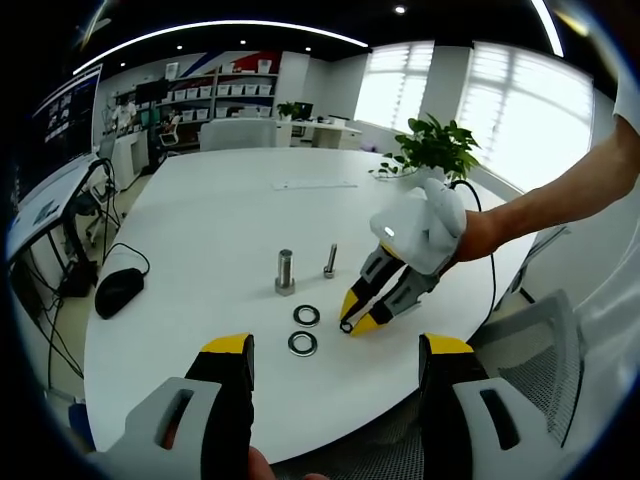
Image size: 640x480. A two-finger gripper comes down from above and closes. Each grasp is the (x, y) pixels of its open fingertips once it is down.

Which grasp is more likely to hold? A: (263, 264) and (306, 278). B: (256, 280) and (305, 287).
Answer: A

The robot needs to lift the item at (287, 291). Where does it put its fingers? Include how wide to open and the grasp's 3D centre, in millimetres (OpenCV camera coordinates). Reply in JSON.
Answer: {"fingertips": [[262, 266], [308, 274]], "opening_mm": 65, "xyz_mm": [-63, 37, 288]}

